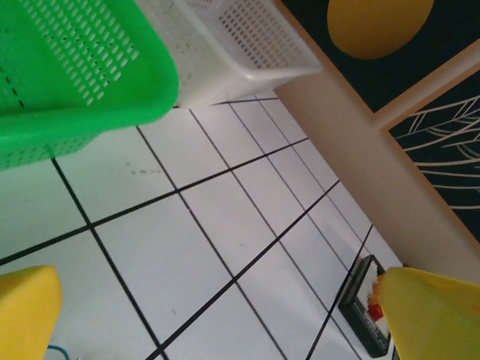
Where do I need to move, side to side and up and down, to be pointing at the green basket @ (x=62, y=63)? 0.139 m left, 0.025 m up
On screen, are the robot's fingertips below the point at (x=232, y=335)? no
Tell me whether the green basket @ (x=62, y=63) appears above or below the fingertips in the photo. above
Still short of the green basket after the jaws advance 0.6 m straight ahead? no
